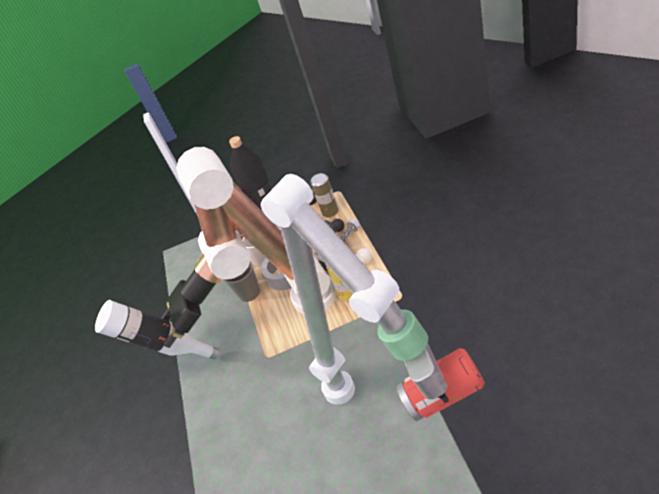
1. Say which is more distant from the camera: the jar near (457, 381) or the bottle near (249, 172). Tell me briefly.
The bottle.
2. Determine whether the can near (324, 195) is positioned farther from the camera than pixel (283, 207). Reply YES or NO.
YES
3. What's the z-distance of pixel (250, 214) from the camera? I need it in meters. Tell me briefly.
About 1.31 meters.
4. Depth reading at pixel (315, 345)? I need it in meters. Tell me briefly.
Looks like 1.20 meters.
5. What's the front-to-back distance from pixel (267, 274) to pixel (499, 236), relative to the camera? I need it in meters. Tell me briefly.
1.19 meters farther.
